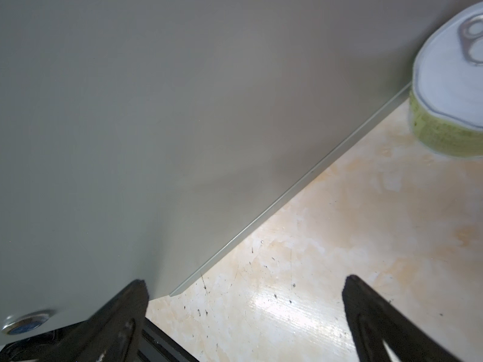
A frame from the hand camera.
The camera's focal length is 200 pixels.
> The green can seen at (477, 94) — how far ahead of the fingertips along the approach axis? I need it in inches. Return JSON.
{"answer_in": 2.3}
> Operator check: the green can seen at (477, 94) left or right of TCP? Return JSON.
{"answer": "right"}
